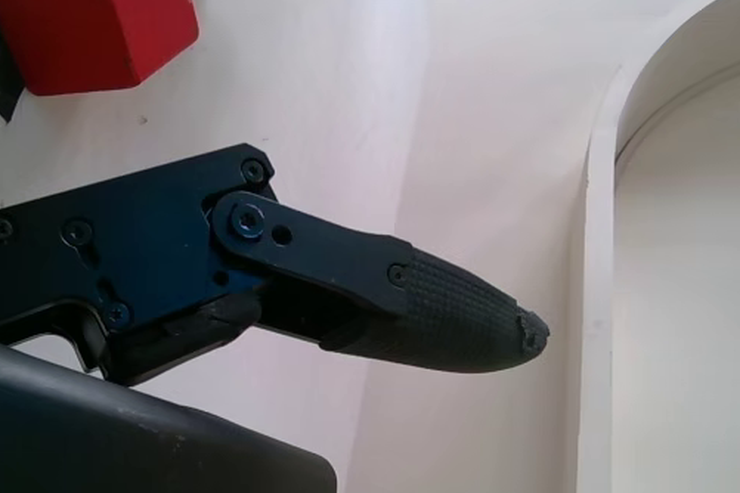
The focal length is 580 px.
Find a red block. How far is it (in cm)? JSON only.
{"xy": [87, 25], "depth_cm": 17.6}
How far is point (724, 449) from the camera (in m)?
0.600
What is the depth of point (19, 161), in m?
0.203
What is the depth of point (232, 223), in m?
0.089
